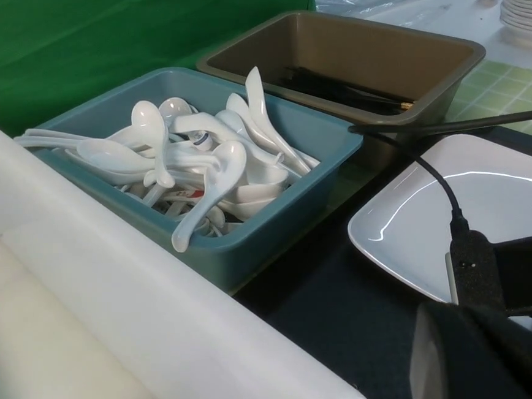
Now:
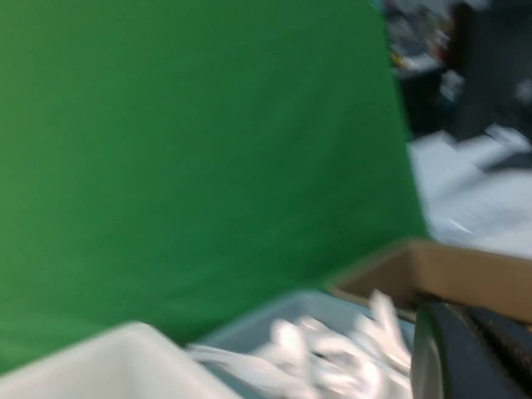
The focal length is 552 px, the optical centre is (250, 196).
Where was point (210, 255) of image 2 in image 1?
[43, 18]
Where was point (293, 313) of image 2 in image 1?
[155, 92]
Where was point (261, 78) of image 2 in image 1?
out of view
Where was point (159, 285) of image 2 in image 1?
out of view
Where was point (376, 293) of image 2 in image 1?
[252, 70]
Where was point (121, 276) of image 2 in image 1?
out of view
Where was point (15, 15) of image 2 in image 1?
out of view
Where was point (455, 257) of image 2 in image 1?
[336, 28]
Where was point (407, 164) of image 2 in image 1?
out of view
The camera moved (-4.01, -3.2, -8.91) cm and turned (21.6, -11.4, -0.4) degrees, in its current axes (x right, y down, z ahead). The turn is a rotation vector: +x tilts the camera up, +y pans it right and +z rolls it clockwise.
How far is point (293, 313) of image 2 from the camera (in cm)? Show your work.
Match in image 1: (155, 92)
Lens distortion: small
With the camera's turn undone = (155, 92) rotated by (-21.6, 11.4, 0.4) degrees = (267, 303)
Parallax in x = 267 - 293 = -26 px
Pixels from centre = 267 - 250 = 17 px
Depth = (focal length * move right - pixels from centre * move ahead) / parallax = (552 * (-4.01) - 17 * (-8.91)) / (-26) = (-2213.52 - (-151.47)) / (-26) = -2062.05 / (-26) = 79.3 cm
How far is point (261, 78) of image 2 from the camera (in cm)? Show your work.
Match in image 1: out of view, so can't triangulate
Depth: about 74.6 cm
